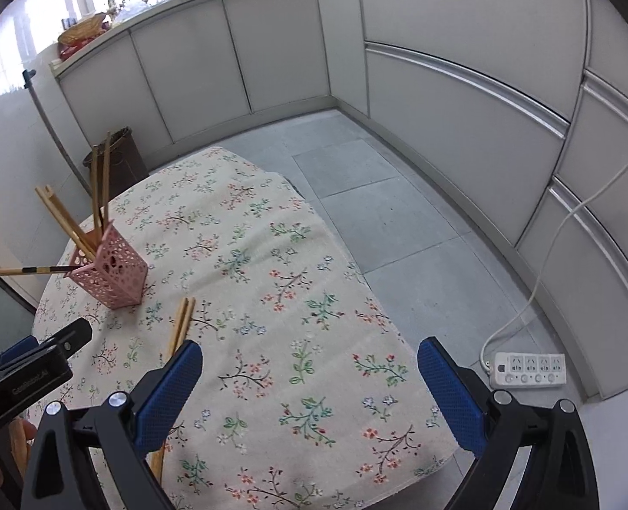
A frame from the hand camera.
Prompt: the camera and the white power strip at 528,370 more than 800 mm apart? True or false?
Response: false

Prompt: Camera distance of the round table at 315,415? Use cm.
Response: Maybe 20.8 cm.

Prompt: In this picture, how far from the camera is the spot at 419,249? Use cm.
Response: Around 64.1 cm.

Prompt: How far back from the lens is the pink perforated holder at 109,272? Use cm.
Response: Its depth is about 26.1 cm.

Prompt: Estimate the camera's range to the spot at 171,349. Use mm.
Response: The spot at 171,349 sits about 260 mm away.

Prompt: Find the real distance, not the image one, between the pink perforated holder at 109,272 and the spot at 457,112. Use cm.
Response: My estimate is 75.1 cm.

